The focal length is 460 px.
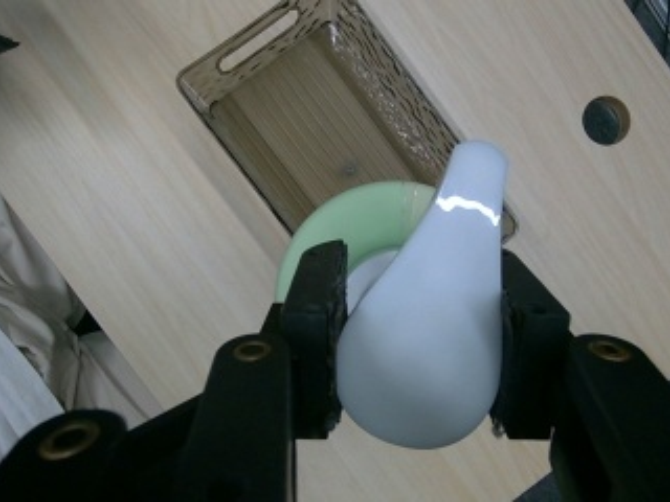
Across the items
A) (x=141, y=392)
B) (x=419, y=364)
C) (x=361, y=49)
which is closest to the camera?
(x=419, y=364)

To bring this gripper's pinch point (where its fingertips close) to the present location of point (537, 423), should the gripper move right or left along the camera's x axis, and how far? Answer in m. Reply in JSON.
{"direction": "right", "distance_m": 0.020}

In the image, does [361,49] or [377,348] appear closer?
[377,348]

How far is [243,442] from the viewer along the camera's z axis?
0.054 metres

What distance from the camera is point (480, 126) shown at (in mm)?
433

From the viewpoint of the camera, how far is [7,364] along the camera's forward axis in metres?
0.438

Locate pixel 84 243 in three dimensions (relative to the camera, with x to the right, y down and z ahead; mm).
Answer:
(-232, -7, 440)

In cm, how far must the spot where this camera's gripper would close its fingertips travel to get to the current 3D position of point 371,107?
35.5

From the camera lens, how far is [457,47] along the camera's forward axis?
0.434m

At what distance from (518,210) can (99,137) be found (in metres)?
0.405

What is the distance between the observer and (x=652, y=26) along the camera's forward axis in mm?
1094

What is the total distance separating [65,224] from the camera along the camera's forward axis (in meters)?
0.440

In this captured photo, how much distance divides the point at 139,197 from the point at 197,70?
139 millimetres

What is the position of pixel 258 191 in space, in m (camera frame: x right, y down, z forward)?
(-0.059, -0.047, 0.360)

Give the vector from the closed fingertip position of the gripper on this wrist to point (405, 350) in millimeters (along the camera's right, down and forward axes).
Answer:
(-3, 12, -27)

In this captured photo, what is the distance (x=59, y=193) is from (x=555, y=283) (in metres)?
0.481

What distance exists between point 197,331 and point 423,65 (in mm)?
334

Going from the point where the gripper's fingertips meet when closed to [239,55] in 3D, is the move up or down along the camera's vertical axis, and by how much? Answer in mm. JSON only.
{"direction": "up", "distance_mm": 179}

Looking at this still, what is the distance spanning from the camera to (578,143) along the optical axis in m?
0.432

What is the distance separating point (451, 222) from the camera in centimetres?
9.4

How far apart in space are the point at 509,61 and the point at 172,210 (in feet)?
1.165

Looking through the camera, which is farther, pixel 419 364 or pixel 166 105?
pixel 166 105

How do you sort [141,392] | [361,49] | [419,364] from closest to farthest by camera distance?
[419,364], [361,49], [141,392]

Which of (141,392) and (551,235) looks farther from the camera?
(141,392)

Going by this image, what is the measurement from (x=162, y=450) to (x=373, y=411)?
3.8 cm

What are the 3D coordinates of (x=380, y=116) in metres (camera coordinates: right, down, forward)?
(0.044, -0.130, 0.435)

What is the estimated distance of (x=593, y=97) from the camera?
43.1cm
